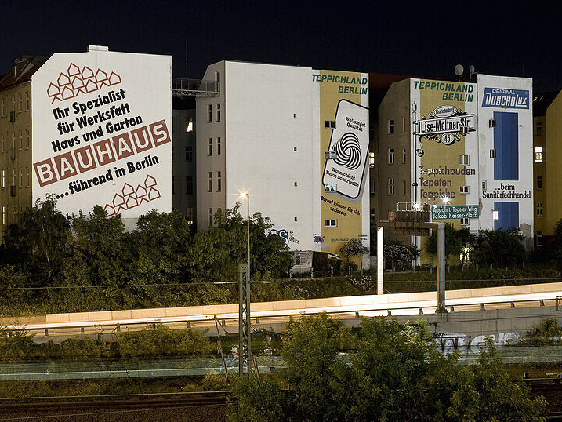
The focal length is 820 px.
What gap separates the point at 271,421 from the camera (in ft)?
40.1

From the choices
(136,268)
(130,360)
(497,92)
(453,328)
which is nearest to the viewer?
(130,360)

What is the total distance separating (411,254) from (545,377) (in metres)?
29.5

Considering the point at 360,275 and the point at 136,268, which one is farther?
the point at 360,275

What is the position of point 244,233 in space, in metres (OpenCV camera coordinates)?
(-2.10, 1.27, 46.50)

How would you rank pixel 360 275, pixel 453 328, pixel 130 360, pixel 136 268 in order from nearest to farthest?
pixel 130 360
pixel 453 328
pixel 136 268
pixel 360 275

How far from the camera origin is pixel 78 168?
4677 centimetres

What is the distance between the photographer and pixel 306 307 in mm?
37095

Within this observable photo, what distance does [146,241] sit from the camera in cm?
4400

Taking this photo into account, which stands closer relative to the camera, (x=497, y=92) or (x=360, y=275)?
(x=360, y=275)

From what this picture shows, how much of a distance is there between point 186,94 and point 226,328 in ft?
76.7

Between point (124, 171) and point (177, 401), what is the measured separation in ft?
88.0

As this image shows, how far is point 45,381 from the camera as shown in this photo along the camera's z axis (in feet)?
85.7

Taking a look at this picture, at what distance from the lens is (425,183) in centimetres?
5896

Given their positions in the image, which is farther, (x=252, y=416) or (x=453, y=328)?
(x=453, y=328)

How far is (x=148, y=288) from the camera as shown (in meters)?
41.7

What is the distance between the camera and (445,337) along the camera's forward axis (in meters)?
35.1

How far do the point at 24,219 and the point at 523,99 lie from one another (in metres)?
38.6

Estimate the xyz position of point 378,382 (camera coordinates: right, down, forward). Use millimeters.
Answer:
(1450, 2557, 12200)

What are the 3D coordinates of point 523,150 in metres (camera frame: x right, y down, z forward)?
(18.38, -4.60, 63.00)

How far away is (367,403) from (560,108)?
58.3 metres

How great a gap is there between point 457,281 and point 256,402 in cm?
4034

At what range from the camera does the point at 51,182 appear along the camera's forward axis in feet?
151
